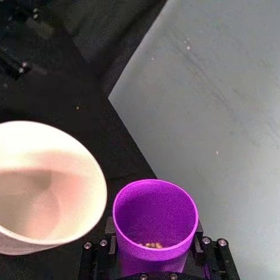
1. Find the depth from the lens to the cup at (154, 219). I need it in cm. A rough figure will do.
Its depth is about 17 cm.
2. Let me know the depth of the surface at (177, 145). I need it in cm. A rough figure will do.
The surface at (177, 145) sits about 79 cm away.
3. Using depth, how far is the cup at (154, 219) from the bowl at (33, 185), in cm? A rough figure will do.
Estimated: 18 cm.
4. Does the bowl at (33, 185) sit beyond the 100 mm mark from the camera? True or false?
true
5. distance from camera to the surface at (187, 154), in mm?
Estimated at 767 mm.
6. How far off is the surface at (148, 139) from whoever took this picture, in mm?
It's about 870 mm away.
